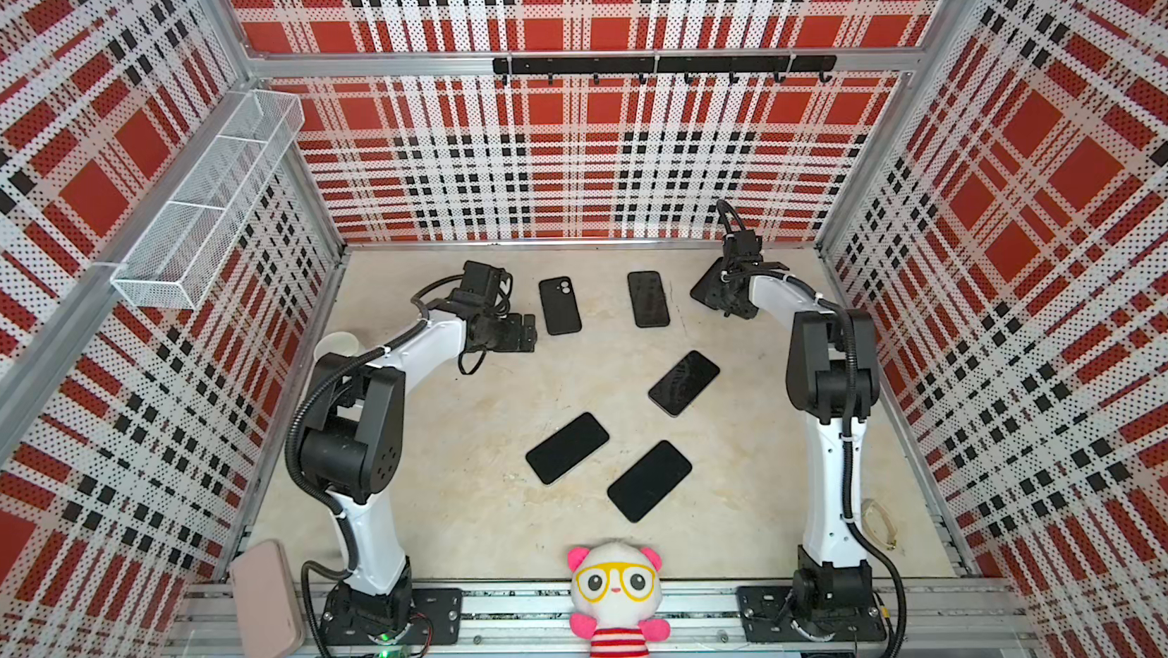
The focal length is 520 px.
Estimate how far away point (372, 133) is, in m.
1.044
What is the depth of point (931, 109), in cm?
92.8
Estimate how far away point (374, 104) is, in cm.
99.4
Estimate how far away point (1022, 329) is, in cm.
74.6
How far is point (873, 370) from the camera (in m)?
0.639
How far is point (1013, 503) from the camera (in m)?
0.763
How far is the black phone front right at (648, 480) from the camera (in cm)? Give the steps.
Edge pixels: (619, 509), (677, 451)
True size ≈ 14.2 cm
Size in pixels = sqrt((677 - 619)^2 + (509 - 451)^2) = 82 px
Distance from the camera = focal length * true size / size in pixels = 520 * 14.2 / 82 = 90.0 cm
